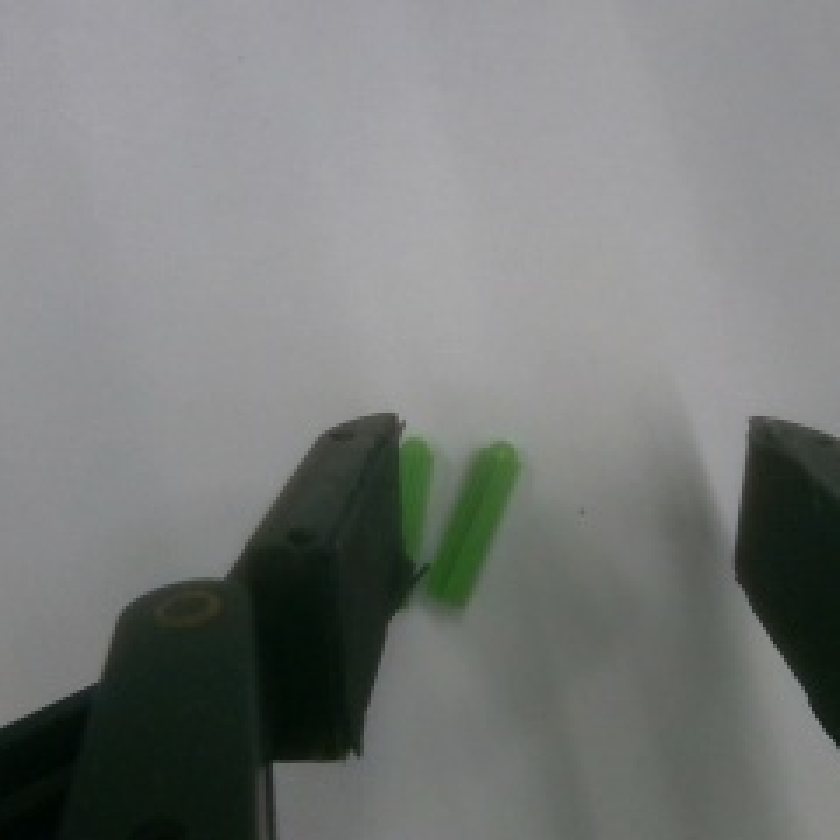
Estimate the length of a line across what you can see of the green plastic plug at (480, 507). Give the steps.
True size ≈ 2.6 cm
Opposite edges: (444, 599), (506, 442)
Apparent size = √((506 − 444)² + (599 − 442)²) = 169 px
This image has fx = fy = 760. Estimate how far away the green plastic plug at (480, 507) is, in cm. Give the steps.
Distance from the camera = focal length × true size / apparent size = 760 × 2.6 / 169 = 11.7 cm
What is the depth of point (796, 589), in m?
0.083
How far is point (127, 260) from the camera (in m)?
0.125
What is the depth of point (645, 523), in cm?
12.0
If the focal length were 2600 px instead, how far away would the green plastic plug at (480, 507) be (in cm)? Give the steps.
Distance from the camera = focal length × true size / apparent size = 2600 × 2.6 / 169 = 40.0 cm
